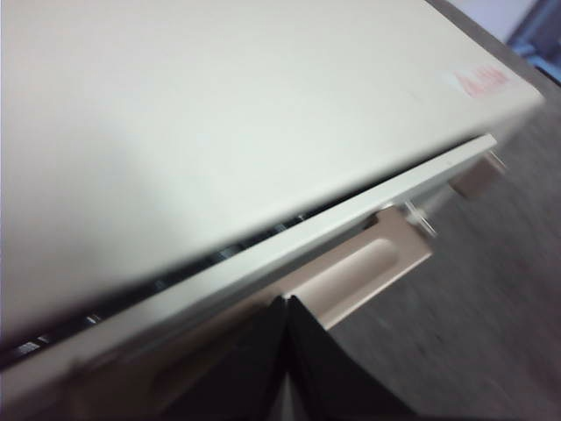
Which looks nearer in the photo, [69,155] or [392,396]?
[392,396]

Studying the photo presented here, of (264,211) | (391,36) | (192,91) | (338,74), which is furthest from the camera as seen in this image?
(391,36)

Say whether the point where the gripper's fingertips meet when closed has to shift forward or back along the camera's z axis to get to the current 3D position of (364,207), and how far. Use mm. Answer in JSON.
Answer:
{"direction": "forward", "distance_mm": 22}

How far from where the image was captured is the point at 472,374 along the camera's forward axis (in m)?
0.349

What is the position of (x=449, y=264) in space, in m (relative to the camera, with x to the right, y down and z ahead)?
(0.168, 0.055, 0.414)

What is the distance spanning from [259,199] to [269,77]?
0.066 meters

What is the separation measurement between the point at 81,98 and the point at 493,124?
19.2cm

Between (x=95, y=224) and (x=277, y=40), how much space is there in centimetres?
12.4

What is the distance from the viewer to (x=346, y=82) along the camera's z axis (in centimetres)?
18.5

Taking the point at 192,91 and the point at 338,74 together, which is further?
the point at 338,74

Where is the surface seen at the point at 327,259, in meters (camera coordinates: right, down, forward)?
(0.014, 0.017, 0.139)

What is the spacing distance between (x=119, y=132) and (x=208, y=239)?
50 mm

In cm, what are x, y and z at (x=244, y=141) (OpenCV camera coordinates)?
(-1.6, -2.6, 14.7)

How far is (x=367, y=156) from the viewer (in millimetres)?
160

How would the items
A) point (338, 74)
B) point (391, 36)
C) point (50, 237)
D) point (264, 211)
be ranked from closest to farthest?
point (50, 237), point (264, 211), point (338, 74), point (391, 36)

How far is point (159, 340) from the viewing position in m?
0.115

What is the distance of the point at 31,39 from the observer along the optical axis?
0.151 meters

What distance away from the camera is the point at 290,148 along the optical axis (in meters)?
0.151

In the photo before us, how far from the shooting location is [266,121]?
0.156m

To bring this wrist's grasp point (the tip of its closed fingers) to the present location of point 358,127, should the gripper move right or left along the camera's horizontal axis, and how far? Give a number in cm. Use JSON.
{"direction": "right", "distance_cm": 2.9}

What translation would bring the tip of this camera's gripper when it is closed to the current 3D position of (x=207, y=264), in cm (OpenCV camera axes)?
(-2.6, -1.3, 0.2)

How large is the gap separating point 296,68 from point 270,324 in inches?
4.84

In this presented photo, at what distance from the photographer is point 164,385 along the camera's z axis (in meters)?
0.105

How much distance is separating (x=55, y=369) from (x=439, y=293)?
36.0 cm

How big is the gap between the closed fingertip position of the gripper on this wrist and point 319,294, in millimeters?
13

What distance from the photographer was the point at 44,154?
124mm

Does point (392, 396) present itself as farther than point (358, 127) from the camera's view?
No
